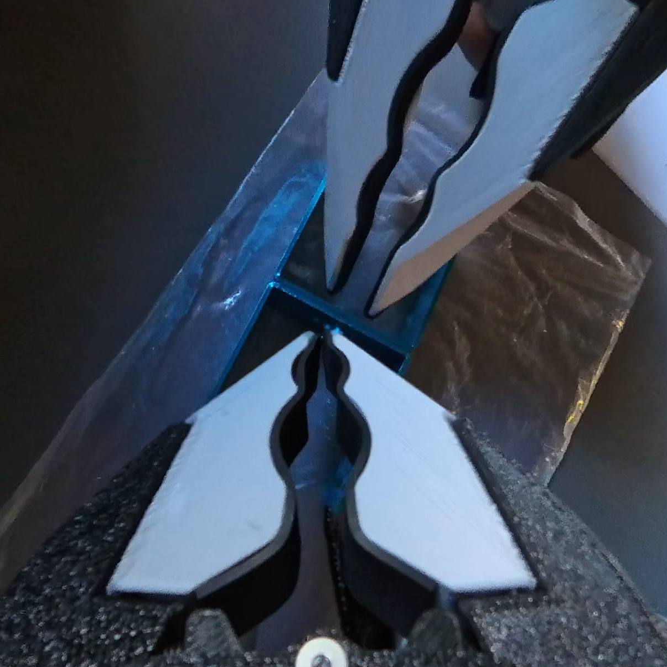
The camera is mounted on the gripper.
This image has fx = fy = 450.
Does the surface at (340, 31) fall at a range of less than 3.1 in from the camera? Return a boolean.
false

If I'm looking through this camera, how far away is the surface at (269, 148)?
191 mm

